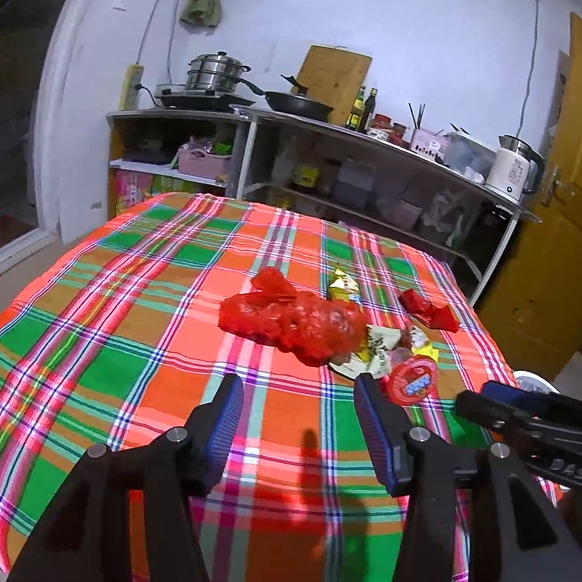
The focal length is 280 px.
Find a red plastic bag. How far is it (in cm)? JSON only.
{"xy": [320, 329], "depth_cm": 21.0}
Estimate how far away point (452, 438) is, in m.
0.195
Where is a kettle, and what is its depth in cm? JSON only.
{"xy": [514, 157], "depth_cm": 65.1}
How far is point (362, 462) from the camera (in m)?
0.168
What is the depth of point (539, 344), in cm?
106.8
